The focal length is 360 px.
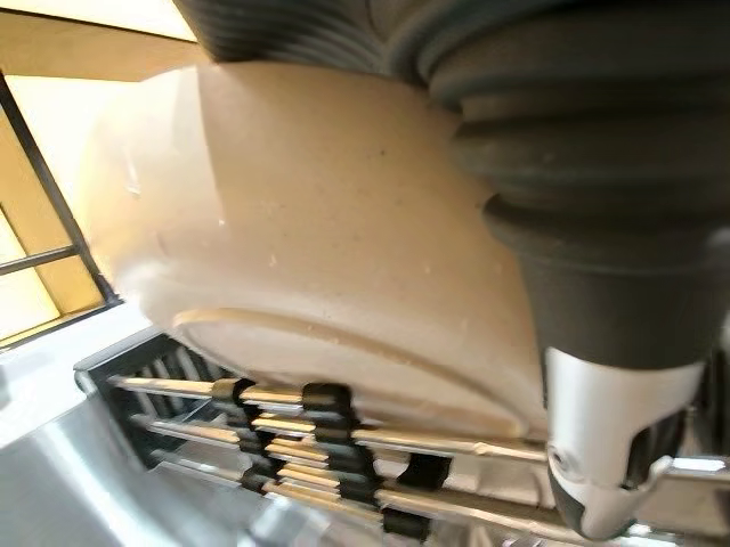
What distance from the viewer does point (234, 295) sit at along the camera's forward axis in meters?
0.106

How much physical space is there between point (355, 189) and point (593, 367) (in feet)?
0.197

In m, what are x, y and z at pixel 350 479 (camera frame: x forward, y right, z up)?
(0.148, -0.009, -0.077)

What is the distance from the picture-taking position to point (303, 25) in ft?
0.217

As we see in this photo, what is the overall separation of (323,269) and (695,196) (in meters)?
0.071

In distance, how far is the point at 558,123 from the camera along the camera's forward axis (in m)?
0.050

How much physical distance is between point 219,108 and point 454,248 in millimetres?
63

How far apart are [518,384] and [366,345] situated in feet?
0.136

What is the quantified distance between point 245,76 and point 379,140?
32mm

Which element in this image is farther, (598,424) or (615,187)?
(598,424)

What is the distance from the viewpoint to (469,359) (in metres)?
0.093

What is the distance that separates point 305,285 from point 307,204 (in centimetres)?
2.2

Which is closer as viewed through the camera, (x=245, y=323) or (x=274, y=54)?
(x=274, y=54)

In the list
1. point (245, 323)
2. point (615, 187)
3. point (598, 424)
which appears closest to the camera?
point (615, 187)

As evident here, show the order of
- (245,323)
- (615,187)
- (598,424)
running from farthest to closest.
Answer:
1. (245,323)
2. (598,424)
3. (615,187)

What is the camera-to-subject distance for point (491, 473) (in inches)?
5.25

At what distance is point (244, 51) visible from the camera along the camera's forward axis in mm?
76

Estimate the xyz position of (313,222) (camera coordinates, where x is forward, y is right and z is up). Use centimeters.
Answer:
(8.7, -1.5, 1.7)

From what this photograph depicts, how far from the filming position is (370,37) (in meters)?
0.064

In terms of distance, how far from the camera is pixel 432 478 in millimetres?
141

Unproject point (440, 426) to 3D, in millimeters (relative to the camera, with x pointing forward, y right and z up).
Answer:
(126, 24, -47)

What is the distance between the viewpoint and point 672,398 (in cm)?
6.3

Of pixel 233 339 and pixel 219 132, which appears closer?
pixel 219 132
